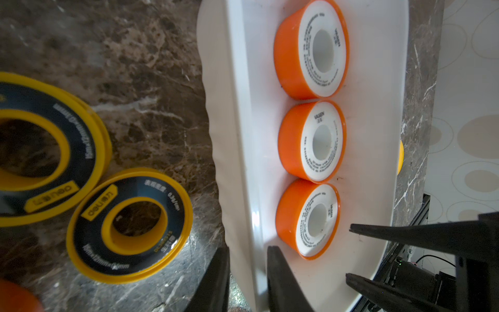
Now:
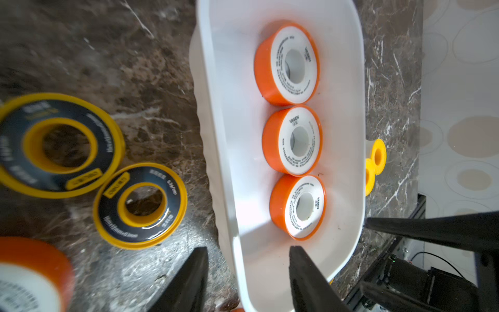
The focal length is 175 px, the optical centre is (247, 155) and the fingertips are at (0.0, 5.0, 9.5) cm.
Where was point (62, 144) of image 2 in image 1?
[20, 145]
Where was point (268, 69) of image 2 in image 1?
[294, 54]
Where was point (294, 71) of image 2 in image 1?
[319, 56]
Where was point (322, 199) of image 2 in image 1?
[335, 208]
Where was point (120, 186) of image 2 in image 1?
[104, 203]
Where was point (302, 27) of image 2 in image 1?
[333, 2]
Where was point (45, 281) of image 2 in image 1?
out of view
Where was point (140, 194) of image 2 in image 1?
[132, 209]
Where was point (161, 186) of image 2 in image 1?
[160, 201]
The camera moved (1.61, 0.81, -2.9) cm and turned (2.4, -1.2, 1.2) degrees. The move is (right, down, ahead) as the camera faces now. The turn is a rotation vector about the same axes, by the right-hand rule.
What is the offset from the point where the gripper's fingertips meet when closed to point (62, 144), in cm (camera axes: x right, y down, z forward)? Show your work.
In image 1: (20, 145)
Lens distortion: small
Corrected for the turn = (20, 145) rotated by (-2.4, 1.2, -1.2) degrees = (30, 157)
Shift in x = 30 − 62 = -32 px
Pixels from centre = 30 − 247 = -217 px
Depth = (focal length × move right − pixels from centre × move ahead) ÷ shift = (175 × 1.61 − (-217) × (-2.9)) ÷ (-32) = (281.75 − 629.3) ÷ (-32) = -347.55 ÷ (-32) = 10.9 cm
Right of the camera = (x − centre x) × depth ÷ focal length = (62 − 247) × 10.9 ÷ 175 = -11.5 cm
Down from the camera = (y − centre y) × depth ÷ focal length = (144 − 155) × 10.9 ÷ 175 = -0.7 cm
From the fingertips = (right, down, depth) − fingertips = (-11.5, -0.7, 10.9) − (0.0, 5.0, 9.5) = (-11.5, -5.7, 1.4) cm
Is that point where the fingertips would close? no
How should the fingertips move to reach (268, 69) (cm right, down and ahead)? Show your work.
In image 1: (294, 54)
Lens distortion: small
Corrected for the turn = (294, 54) rotated by (-2.4, 1.2, -1.2) degrees = (295, 62)
Shift in x = 295 − 268 = 27 px
Pixels from centre = 295 − 247 = 48 px
Depth = (focal length × move right − pixels from centre × move ahead) ÷ shift = (175 × 1.61 − 48 × (-2.9)) ÷ 27 = (281.75 − (-139.2)) ÷ 27 = 420.95 ÷ 27 = 15.6 cm
Right of the camera ≈ 1.9 cm
Down from the camera ≈ -7.2 cm
From the fingertips = (right, down, depth) − fingertips = (1.9, -7.2, 15.6) − (0.0, 5.0, 9.5) = (1.9, -12.2, 6.1) cm
Is that point where the fingertips would close? no
